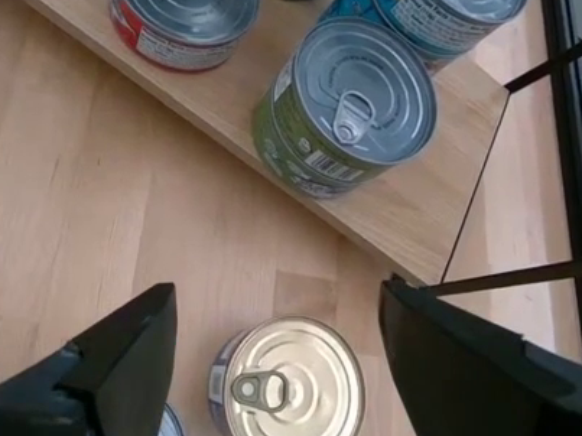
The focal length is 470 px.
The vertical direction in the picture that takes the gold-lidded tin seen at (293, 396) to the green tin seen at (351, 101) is up.
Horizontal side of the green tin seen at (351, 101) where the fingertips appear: left
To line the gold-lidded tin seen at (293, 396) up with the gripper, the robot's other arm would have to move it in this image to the left.
